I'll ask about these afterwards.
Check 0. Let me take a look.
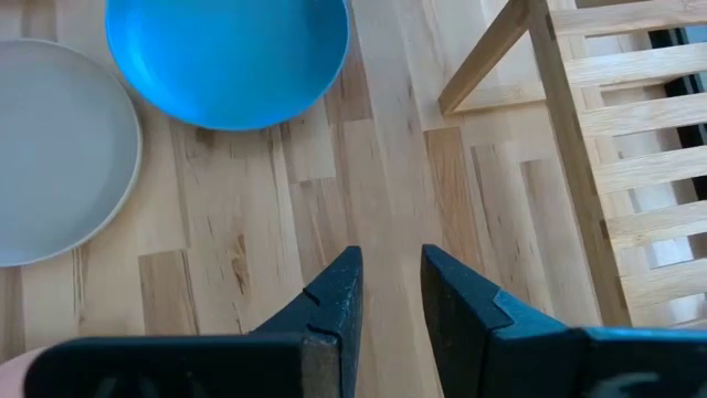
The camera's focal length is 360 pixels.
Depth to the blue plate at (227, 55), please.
32.2 cm
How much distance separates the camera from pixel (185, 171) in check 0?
31.4 cm
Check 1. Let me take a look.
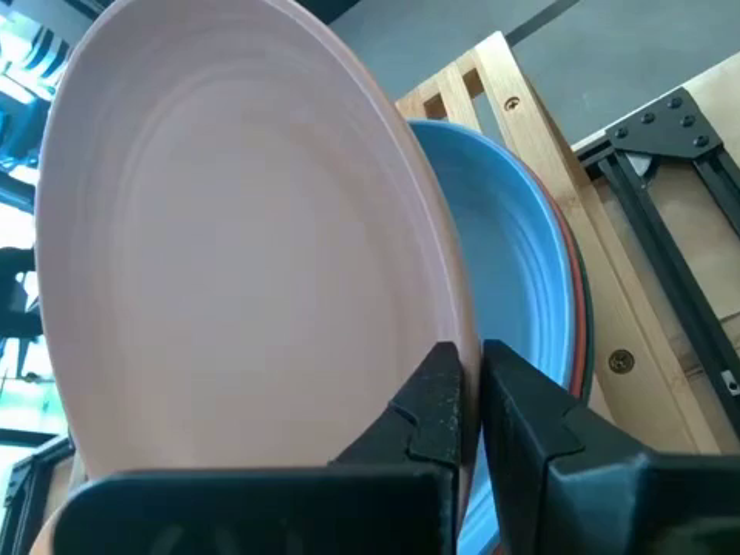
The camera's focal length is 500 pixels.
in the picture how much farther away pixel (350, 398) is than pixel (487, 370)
5.2 cm
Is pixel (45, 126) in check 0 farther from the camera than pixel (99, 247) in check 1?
yes
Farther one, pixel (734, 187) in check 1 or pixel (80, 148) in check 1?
pixel (734, 187) in check 1
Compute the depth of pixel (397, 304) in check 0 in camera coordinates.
31.8 cm
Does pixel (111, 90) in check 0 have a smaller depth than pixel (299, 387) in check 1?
no
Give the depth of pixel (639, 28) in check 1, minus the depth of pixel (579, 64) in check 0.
124.4 cm
